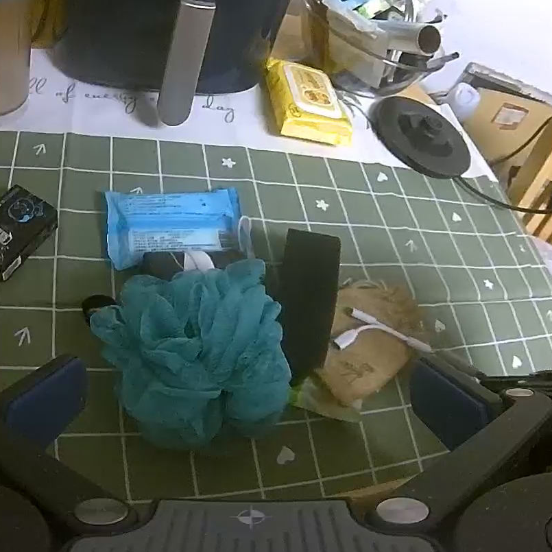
Q1. Which way in the image should the brown pouch be dragged so it ends up nearer the teal pouf, right or left?
A1. left

Q2. To move the green checked cloth at column 392, row 225 off the picture by the shortest route, should it be slid left or right?
A2. right

Q3. If the teal pouf and the brown pouch swapped places, which way would the brown pouch have to move across the image, left or right?
A3. left

